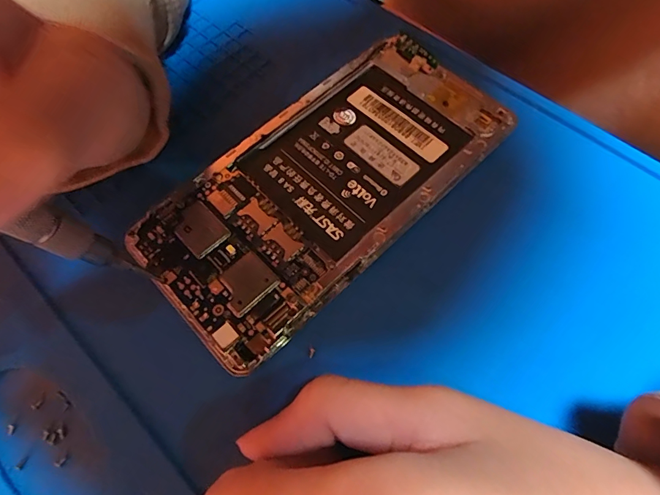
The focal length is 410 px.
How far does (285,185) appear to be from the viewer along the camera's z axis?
6.08 inches

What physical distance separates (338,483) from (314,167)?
112mm

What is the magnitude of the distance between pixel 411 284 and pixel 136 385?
0.094m

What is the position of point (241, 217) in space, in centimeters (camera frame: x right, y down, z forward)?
(-3.1, -1.1, 14.5)

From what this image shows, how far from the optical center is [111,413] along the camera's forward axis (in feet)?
0.410

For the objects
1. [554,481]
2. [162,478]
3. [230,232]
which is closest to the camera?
[554,481]

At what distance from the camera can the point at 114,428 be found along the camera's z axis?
0.405 feet

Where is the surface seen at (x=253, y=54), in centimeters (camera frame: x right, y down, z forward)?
(-3.5, -8.8, 19.1)

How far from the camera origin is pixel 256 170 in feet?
0.515

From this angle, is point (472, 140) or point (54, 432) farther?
point (472, 140)

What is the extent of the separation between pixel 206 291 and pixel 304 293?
1.27 inches

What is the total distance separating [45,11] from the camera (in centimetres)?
15.9

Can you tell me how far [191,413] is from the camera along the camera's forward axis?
0.124m

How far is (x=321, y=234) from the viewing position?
0.474ft

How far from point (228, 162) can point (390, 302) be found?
8.0 centimetres

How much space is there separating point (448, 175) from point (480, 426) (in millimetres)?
88

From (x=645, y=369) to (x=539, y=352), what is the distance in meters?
0.030

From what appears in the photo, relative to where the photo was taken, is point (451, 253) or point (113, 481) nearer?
point (113, 481)

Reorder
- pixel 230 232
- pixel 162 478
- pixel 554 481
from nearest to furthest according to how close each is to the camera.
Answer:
pixel 554 481, pixel 162 478, pixel 230 232

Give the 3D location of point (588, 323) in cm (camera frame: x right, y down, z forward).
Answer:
(8.8, 2.6, 13.9)

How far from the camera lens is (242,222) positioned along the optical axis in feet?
0.475

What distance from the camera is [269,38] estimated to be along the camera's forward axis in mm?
196
